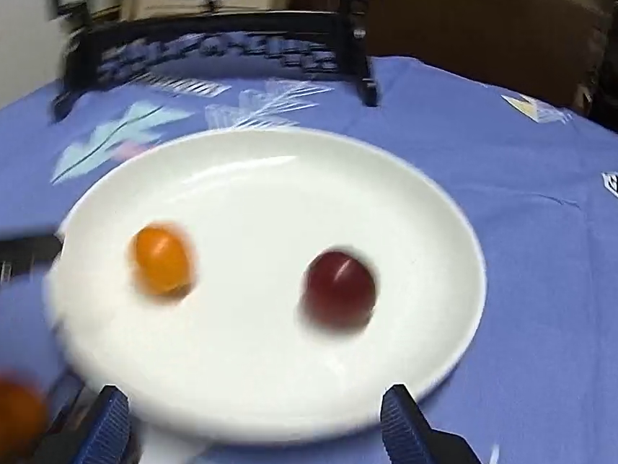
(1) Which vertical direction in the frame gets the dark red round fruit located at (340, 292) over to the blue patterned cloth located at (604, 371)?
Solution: down
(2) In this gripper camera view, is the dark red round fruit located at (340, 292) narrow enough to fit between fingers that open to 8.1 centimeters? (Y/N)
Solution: Y
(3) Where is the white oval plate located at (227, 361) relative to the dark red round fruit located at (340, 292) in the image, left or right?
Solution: left
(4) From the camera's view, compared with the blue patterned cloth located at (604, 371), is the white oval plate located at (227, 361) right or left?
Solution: left
